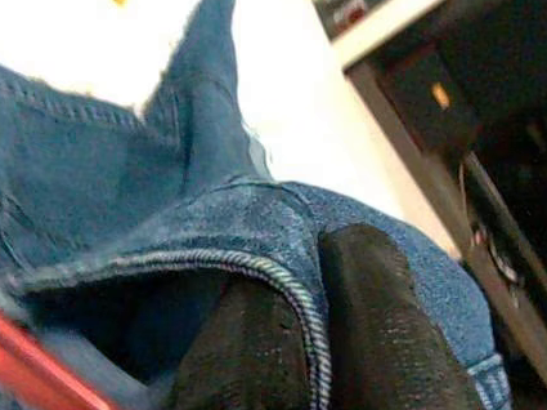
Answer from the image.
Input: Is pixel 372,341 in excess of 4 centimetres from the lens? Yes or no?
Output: yes
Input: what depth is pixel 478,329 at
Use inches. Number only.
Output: 5.0
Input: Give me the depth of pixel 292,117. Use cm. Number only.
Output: 58.4
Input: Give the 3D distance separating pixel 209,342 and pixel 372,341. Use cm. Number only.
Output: 2.0
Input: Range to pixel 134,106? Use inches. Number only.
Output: 11.8
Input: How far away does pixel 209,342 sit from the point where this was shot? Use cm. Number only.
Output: 6.4
